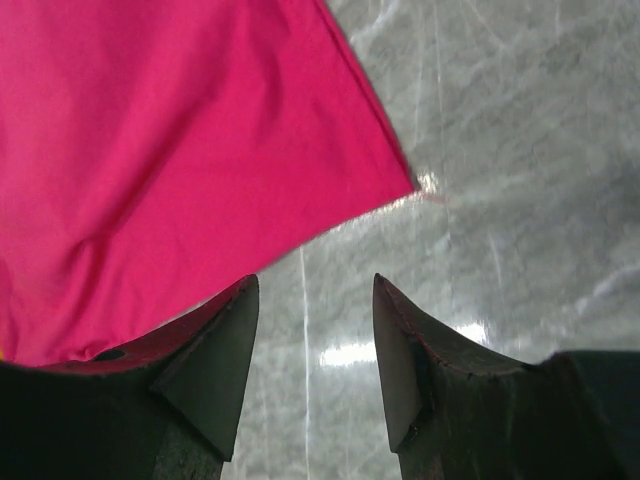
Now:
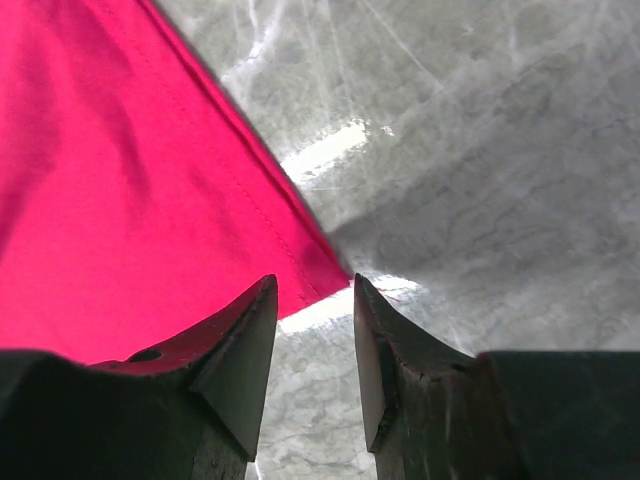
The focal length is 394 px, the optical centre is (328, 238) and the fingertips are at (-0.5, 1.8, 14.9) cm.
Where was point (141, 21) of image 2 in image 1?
out of view
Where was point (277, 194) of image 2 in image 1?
[374, 121]
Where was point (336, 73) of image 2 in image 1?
[432, 36]
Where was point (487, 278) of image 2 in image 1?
[521, 192]
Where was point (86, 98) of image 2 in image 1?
[254, 46]
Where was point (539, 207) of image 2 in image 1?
[566, 135]
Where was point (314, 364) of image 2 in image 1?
[375, 265]
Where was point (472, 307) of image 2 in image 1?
[507, 216]
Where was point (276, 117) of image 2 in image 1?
[384, 66]
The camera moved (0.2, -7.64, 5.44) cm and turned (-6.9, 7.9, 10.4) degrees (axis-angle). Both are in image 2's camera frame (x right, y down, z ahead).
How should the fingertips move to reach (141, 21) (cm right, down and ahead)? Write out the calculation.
Match in image 1: out of view, so can't triangulate
Depth by eye ≈ 15.2 cm
Right of the camera ≈ -7.3 cm
Down from the camera ≈ -8.5 cm
Offset = (right, down, depth) - fingertips = (-7.3, -8.5, 15.2) - (-0.5, 1.8, 14.9) = (-6.8, -10.3, 0.3) cm
Between the fingers? no
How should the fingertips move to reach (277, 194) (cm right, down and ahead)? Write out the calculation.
Match in image 1: (374, 121)
Lens distortion: small
Corrected for the turn = (374, 121) rotated by (6.9, -7.9, -10.4) degrees = (293, 66)
Disparity in y = 66 - 194 = -128 px
Pixels from centre = 66 - 238 = -172 px
Depth = (focal length · move down - pixels from centre · move ahead) / disparity = (394 · (-7.64) - (-172) · 5.44) / (-128) = (-3010.16 - (-935.68)) / (-128) = -2074.48 / (-128) = 16.2 cm
Right of the camera = (x - centre x) · depth / focal length = (277 - 328) · 16.2 / 394 = -2.1 cm
Down from the camera = (y - centre y) · depth / focal length = (194 - 238) · 16.2 / 394 = -1.8 cm
Offset = (right, down, depth) - fingertips = (-2.1, -1.8, 16.2) - (-0.5, 1.8, 14.9) = (-1.6, -3.6, 1.3) cm
Between the fingers? no
